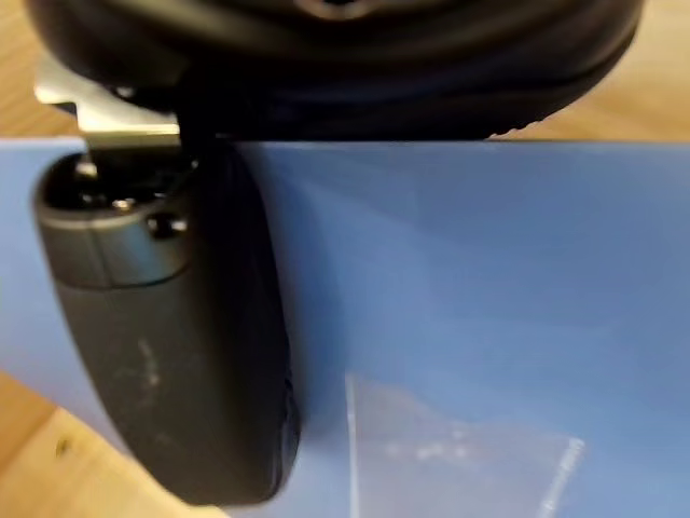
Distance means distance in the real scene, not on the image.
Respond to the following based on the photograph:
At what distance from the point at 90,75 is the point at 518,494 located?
16.3 cm

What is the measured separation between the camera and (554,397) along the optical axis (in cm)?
9.2

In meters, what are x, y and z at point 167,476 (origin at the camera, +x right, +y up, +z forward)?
(-0.040, -0.047, 0.070)

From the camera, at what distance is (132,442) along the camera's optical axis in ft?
0.213

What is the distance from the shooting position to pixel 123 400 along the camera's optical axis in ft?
0.200

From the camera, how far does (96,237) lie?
47 mm

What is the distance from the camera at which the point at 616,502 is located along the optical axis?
10.6 cm

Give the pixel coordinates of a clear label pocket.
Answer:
[453,454]

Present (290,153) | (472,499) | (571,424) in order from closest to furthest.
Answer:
(290,153) → (571,424) → (472,499)

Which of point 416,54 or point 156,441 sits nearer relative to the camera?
point 416,54

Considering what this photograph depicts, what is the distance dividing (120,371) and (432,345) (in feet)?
0.237

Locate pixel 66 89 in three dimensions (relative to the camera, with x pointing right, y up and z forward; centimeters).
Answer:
(-4.3, 2.6, 4.8)

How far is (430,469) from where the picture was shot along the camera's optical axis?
12.0 cm

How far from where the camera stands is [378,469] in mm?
126

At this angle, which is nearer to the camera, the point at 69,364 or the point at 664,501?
the point at 664,501

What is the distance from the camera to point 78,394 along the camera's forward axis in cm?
15.8

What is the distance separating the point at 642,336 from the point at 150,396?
109mm

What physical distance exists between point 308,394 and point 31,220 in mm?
106
